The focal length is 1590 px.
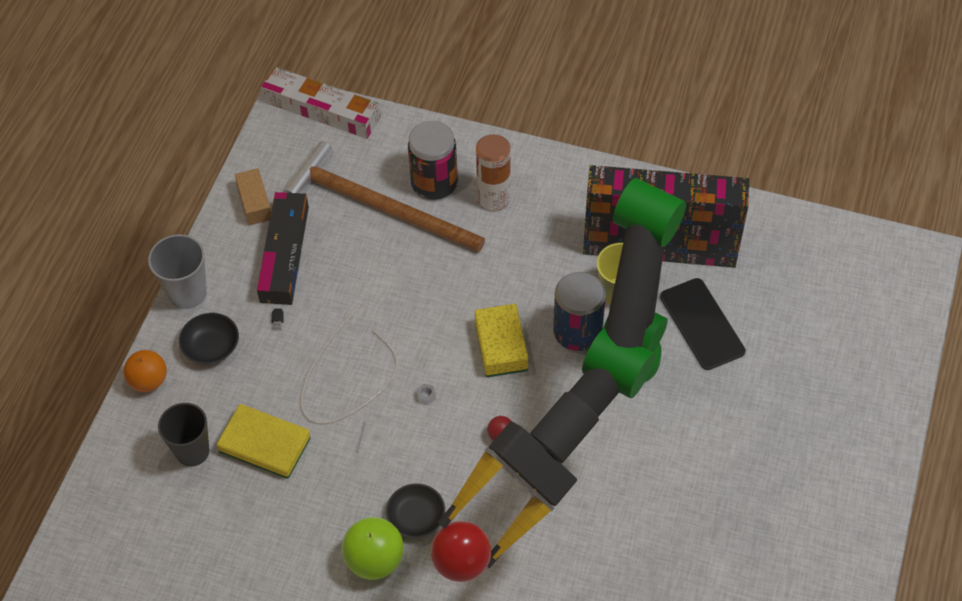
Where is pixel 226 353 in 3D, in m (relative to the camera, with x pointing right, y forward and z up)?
(-0.379, 2.368, -0.079)

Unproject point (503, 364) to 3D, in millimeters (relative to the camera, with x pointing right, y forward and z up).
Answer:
(33, 2323, -94)

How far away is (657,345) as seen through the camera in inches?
90.38

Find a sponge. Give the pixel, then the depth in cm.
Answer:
[501,340], 233.7 cm

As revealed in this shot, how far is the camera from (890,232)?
2475 millimetres

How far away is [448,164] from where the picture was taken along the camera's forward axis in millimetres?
2458

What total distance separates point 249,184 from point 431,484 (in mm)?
588

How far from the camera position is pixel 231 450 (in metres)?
2.265

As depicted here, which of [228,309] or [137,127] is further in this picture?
[137,127]

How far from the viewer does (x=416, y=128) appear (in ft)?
8.058

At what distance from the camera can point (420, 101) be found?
11.851 ft

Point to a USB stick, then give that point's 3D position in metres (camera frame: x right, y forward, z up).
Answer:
(277, 318), at (-0.307, 2.399, -0.028)

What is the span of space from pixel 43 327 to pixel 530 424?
140.5 cm

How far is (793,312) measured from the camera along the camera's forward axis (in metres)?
2.400

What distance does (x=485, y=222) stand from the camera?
2499 millimetres

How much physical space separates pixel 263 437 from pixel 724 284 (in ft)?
2.411

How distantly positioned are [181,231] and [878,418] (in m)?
1.694

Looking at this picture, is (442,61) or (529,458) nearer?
(529,458)

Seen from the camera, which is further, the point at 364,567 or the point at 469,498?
the point at 364,567
